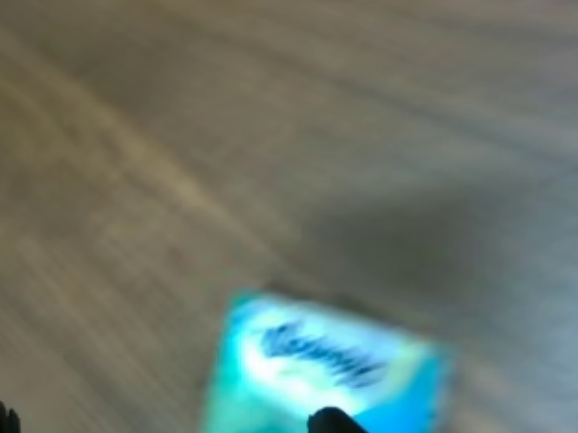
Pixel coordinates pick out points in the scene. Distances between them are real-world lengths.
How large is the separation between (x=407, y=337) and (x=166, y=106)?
10.4cm

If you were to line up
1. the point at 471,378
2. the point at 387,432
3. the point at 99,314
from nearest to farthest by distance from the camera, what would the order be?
the point at 387,432
the point at 471,378
the point at 99,314

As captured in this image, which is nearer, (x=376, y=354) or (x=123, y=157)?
(x=376, y=354)

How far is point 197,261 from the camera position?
0.613 ft

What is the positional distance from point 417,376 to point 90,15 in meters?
0.16

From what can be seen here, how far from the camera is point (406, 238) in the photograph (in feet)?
0.57

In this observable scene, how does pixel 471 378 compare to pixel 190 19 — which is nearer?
pixel 471 378

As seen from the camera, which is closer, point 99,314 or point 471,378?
point 471,378

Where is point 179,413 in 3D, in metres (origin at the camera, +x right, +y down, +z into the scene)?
(-0.033, 0.060, 0.180)

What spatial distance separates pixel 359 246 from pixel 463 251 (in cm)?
2.7

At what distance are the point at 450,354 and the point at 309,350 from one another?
0.04 meters

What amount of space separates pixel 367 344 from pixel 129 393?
81 millimetres

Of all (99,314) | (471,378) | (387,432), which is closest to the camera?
(387,432)

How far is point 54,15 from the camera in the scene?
21.7cm

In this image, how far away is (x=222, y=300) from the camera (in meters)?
0.18

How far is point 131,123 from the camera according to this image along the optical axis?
7.92 inches

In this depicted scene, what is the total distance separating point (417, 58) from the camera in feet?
0.60

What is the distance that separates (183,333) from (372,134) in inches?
3.23

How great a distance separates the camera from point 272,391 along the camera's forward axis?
147 millimetres

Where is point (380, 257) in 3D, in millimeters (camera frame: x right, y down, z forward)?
(24, 11, 175)

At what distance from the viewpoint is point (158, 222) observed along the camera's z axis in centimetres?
19.2

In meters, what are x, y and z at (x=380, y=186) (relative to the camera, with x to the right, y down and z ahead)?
(0.025, -0.008, 0.178)

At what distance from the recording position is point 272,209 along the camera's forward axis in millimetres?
184
